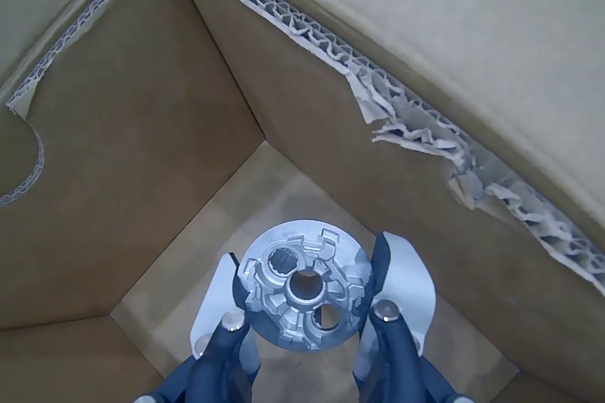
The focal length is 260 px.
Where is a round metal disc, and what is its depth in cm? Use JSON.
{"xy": [306, 303], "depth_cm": 10.2}
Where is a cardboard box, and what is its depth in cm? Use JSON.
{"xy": [130, 162], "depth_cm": 15.0}
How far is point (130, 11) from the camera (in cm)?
9.9
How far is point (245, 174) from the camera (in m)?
0.238
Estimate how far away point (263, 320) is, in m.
0.106
